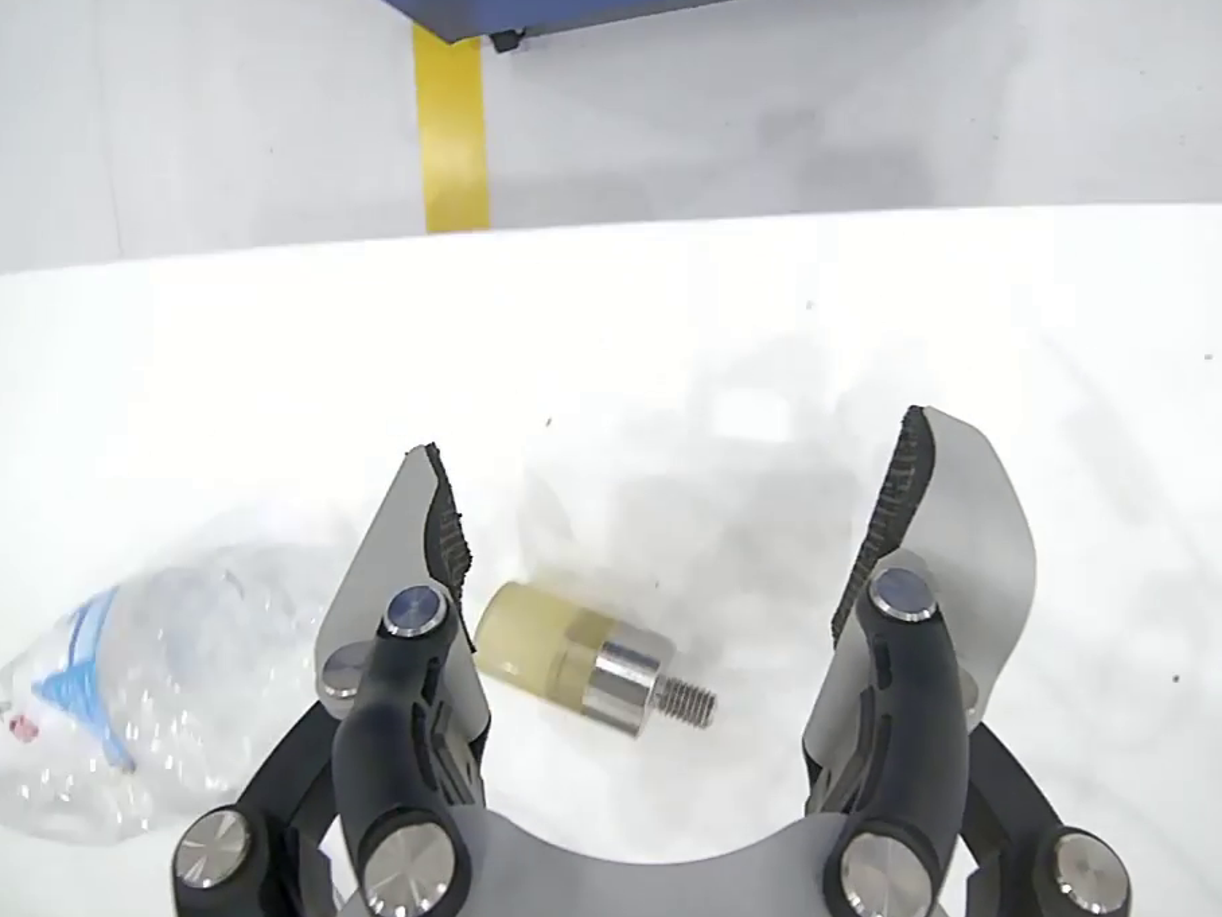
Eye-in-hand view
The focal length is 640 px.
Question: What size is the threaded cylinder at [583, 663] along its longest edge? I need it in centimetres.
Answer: Approximately 6.2 centimetres

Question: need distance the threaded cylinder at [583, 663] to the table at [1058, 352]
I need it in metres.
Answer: Approximately 0.124 metres

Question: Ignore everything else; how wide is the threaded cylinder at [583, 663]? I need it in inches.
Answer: Approximately 0.9 inches

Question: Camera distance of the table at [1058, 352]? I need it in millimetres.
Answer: Approximately 124 millimetres

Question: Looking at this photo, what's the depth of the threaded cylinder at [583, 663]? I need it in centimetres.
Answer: Approximately 14.9 centimetres

